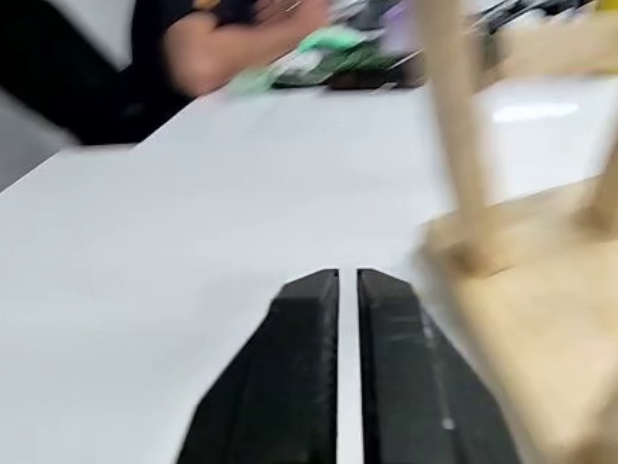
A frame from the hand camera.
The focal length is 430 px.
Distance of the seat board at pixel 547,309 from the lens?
22.5 cm.
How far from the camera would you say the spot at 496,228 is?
24.5 cm.
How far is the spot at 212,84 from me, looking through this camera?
76.1 cm.
